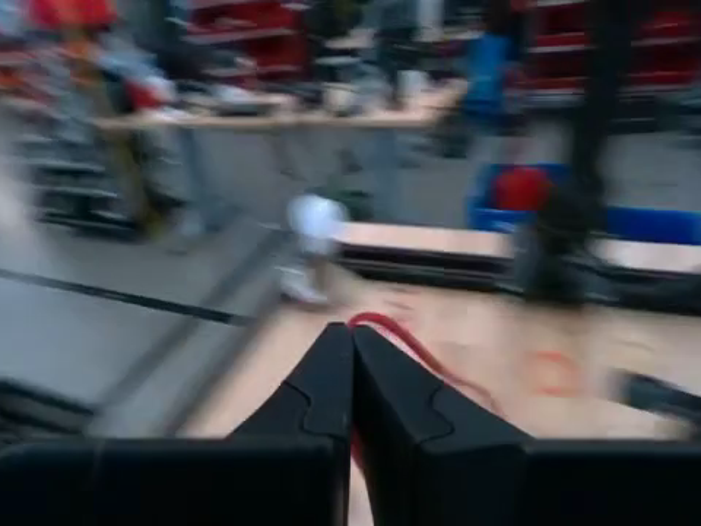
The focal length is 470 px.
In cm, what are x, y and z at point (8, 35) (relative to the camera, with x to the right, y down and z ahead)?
(-190.3, -126.6, 245.0)

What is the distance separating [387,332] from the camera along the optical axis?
62.0 centimetres

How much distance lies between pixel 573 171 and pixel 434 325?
24.4 cm

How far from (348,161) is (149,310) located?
173.3cm

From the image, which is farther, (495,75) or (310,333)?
(495,75)

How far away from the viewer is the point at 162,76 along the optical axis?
98.00 inches

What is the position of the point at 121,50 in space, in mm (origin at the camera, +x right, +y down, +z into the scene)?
(-1226, -1141, 2426)

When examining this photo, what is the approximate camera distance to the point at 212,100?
92.70 inches

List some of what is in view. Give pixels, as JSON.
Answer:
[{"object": "red rubber band", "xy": [412, 342]}]

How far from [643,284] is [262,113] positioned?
1733 millimetres

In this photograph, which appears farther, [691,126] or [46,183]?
[691,126]

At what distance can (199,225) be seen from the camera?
9.360ft

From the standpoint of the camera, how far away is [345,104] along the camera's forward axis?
1979mm

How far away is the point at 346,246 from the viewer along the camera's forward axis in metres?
0.800

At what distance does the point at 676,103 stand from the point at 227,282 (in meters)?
3.243

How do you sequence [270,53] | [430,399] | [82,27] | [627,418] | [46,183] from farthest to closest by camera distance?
1. [270,53]
2. [46,183]
3. [82,27]
4. [627,418]
5. [430,399]

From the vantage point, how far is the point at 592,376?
0.534 meters

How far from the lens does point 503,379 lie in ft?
1.765
